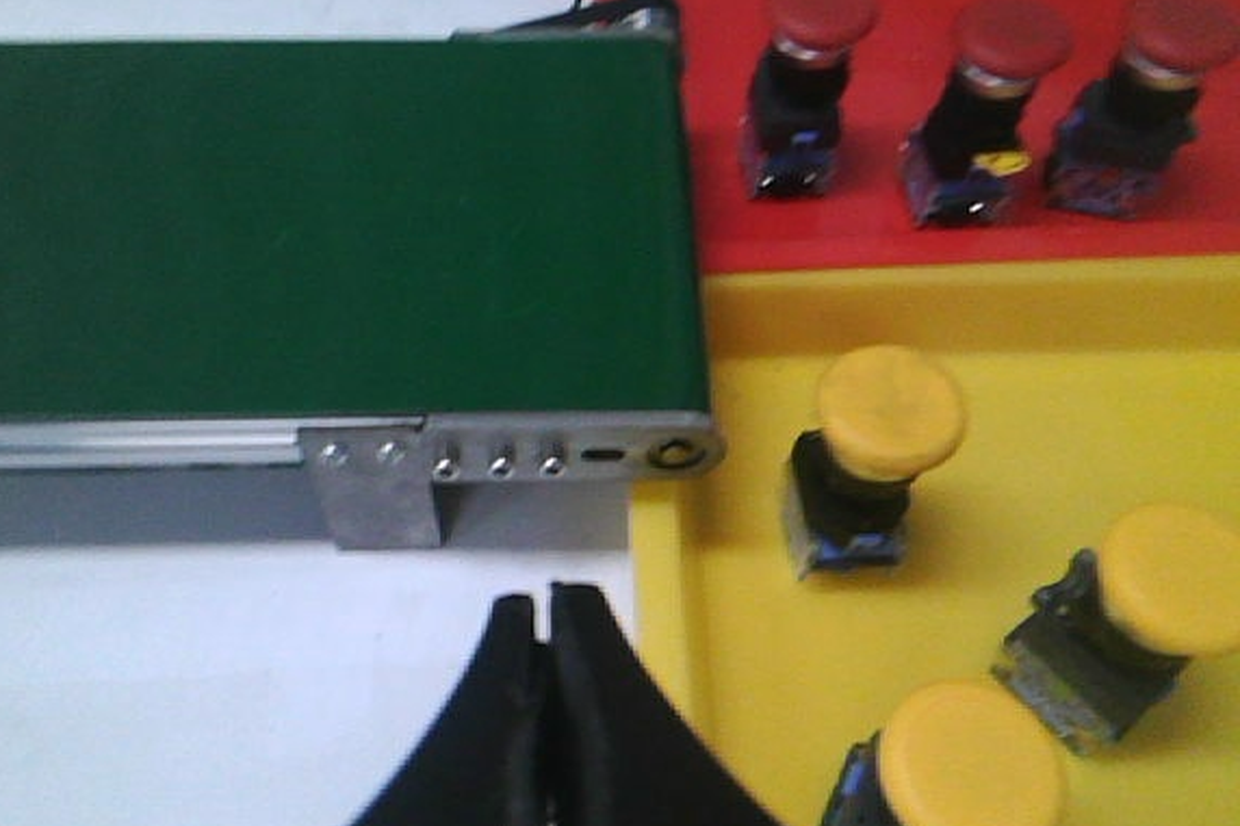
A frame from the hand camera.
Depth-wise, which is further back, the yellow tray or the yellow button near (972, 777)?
the yellow tray
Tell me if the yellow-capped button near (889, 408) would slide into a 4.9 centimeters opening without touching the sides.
yes
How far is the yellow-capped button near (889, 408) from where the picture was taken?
27 centimeters
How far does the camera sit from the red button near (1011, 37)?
35 centimeters
